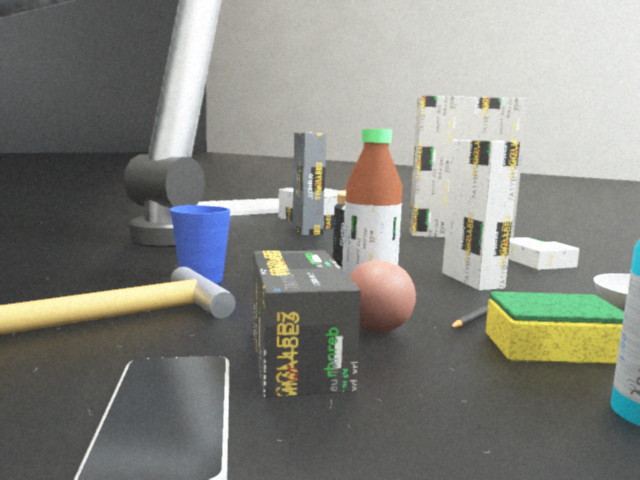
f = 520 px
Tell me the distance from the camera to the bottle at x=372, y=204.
Depth: 20.6 in.

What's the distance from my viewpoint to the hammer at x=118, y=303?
Around 19.5 in.

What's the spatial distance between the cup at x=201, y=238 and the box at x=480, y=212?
The distance is about 13.0 in.

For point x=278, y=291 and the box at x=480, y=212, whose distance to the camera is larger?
That's the box at x=480, y=212.

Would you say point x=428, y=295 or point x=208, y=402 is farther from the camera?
Point x=428, y=295 sits farther back.

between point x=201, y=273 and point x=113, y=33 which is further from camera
Point x=113, y=33, by depth.

